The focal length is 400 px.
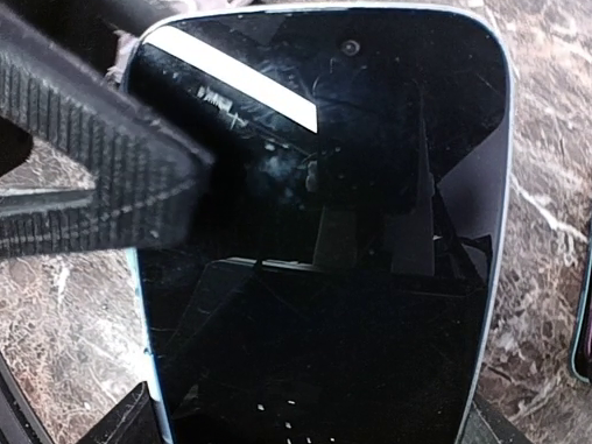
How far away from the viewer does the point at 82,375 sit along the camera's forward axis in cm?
22.3

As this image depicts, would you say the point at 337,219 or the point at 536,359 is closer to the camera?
the point at 337,219

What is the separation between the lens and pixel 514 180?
0.235m

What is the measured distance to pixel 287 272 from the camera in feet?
0.266

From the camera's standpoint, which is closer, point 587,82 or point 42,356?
point 42,356

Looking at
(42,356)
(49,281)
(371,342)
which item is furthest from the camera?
(49,281)

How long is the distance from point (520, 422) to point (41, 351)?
30.8 centimetres

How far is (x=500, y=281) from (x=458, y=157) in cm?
17.5

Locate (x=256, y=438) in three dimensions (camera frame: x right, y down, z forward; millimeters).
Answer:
(-10, 55, 92)

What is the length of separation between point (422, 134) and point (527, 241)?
0.192m

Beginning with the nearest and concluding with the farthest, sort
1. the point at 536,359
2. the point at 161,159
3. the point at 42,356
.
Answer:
the point at 161,159 → the point at 536,359 → the point at 42,356

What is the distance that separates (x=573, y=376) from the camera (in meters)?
0.185

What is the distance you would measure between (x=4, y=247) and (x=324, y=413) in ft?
0.266

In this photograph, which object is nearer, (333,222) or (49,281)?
(333,222)

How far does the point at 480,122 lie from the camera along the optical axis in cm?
6.8

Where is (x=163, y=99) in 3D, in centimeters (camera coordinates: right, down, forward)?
(-2.5, -2.3, 7.1)

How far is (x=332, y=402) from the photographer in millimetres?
89

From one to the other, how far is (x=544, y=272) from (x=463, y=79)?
7.80 inches

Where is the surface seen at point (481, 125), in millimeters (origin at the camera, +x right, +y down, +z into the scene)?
(35, -18, 68)

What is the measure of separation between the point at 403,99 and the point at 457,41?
0.015 m

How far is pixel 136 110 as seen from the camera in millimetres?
60

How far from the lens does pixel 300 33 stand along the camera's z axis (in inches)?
2.84

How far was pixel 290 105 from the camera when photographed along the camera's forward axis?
74 millimetres
